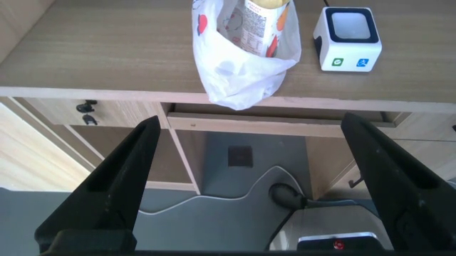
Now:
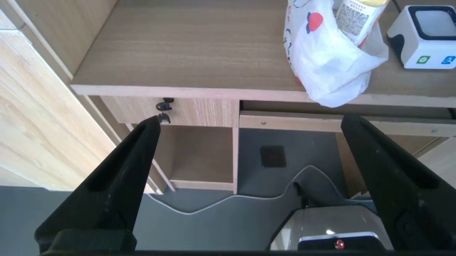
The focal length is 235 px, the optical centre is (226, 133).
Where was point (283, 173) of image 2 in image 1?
[249, 174]
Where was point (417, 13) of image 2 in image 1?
[333, 15]
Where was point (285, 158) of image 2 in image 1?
[252, 158]
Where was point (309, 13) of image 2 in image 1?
[199, 15]
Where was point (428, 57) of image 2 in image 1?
[341, 59]
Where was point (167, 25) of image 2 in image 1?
[98, 26]
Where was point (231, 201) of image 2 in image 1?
[195, 201]
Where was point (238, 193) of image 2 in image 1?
[202, 194]
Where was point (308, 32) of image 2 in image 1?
[199, 34]
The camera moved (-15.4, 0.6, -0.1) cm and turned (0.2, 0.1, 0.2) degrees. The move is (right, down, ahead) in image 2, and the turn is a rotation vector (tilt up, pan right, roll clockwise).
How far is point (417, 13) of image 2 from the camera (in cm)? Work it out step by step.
Same point in image 1: (333, 15)
Lens distortion: small
Without the rotation = (333, 15) rotated by (-0.2, -0.1, -0.2) degrees = (332, 16)
Disparity in x = 332 - 417 = -85 px
Pixels from centre = 332 - 226 = 106 px
Depth = (focal length * move right - pixels from centre * move ahead) / disparity = (235 * (-15.4) - 106 * (-0.1)) / (-85) = (-3619 - (-10.6)) / (-85) = -3608.4 / (-85) = 42.5 cm
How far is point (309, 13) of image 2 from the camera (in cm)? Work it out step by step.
Same point in image 1: (199, 15)
Lens distortion: small
Without the rotation = (199, 15) rotated by (-0.2, -0.1, -0.2) degrees = (198, 16)
Disparity in x = 198 - 309 = -111 px
Pixels from centre = 198 - 226 = -28 px
Depth = (focal length * move right - pixels from centre * move ahead) / disparity = (235 * (-15.4) - (-28) * (-0.1)) / (-111) = (-3619 - 2.8) / (-111) = -3621.8 / (-111) = 32.6 cm
